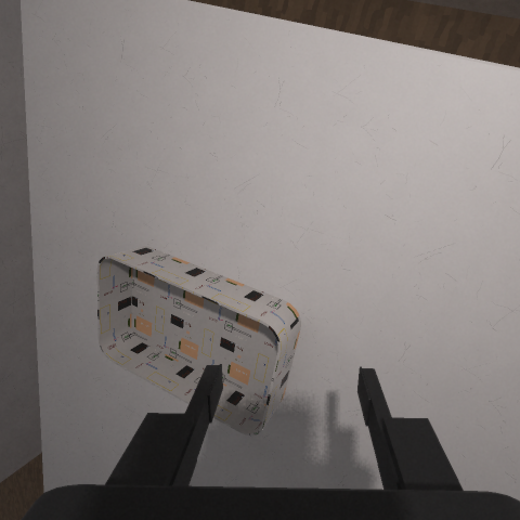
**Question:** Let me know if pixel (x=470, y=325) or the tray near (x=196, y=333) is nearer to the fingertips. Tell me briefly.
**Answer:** My pick is pixel (x=470, y=325).

